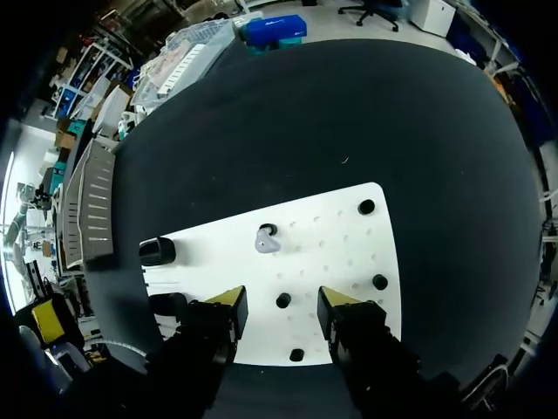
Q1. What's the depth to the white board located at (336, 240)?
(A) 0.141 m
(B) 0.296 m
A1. (A)

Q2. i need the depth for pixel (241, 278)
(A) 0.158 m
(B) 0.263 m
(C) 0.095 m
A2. (A)

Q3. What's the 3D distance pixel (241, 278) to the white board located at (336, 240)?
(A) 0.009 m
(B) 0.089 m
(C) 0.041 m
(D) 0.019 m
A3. (B)

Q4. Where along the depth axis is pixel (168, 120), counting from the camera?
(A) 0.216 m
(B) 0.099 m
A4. (A)

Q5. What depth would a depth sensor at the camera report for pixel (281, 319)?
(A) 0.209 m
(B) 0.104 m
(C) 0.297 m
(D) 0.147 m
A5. (D)

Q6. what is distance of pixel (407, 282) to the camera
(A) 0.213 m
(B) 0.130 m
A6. (B)

